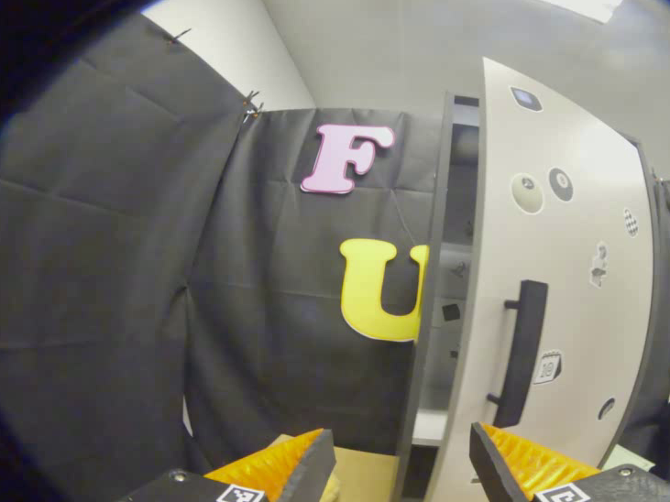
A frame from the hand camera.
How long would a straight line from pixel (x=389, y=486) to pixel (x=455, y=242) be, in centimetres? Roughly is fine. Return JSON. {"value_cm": 77}
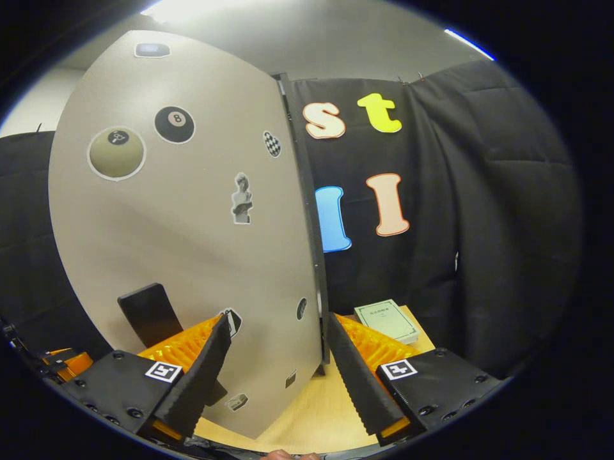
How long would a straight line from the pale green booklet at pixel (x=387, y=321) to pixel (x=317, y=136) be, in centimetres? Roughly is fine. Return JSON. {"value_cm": 87}
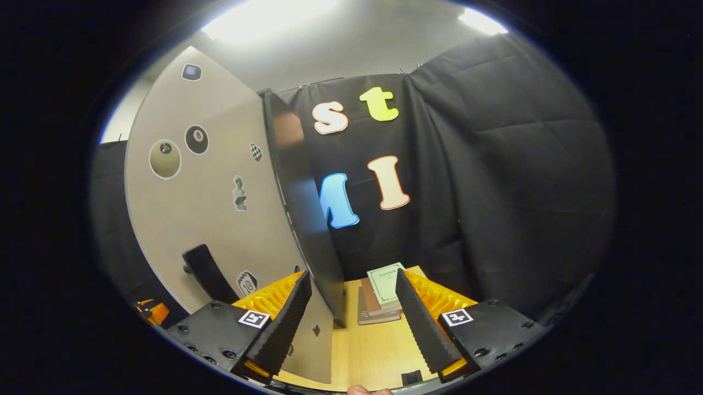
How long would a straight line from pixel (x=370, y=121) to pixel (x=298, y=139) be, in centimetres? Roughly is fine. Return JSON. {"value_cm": 48}
